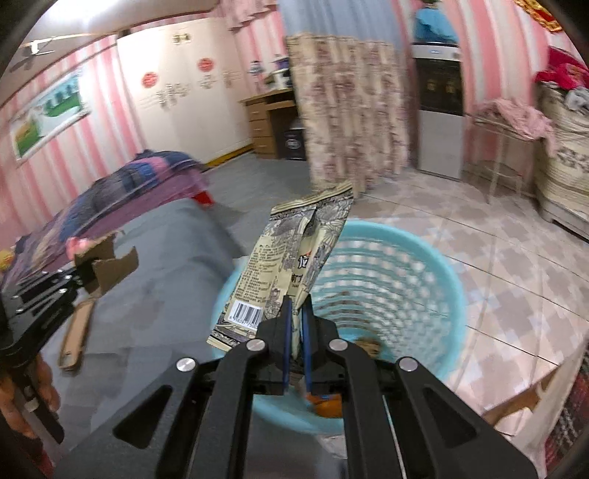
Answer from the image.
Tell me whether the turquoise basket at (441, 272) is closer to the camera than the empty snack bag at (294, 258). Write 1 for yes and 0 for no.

0

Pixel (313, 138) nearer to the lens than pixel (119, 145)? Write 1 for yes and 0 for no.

1

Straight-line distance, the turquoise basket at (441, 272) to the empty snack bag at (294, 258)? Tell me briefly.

Approximately 17 centimeters.

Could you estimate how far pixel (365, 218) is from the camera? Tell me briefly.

Depth: 117 centimeters.

